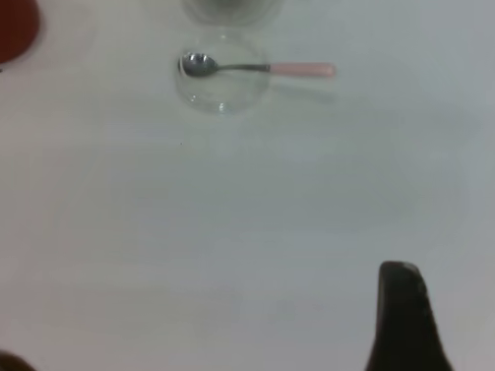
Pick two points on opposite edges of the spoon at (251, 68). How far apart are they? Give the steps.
Physical size ≈ 14.0 cm
Endpoints: (181, 63), (333, 76)
Apparent size = √((333 − 181)² + (76 − 63)²) = 153 px
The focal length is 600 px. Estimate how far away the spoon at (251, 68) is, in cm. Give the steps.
Depth = focal length × physical size ÷ apparent size = 600 × 14.0 ÷ 153 = 54.9 cm
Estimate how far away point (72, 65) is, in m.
0.546
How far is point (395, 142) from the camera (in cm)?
52.0
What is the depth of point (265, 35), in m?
0.569
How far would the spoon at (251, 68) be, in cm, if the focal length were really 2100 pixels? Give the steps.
Depth = focal length × physical size ÷ apparent size = 2100 × 14.0 ÷ 153 = 192.2 cm
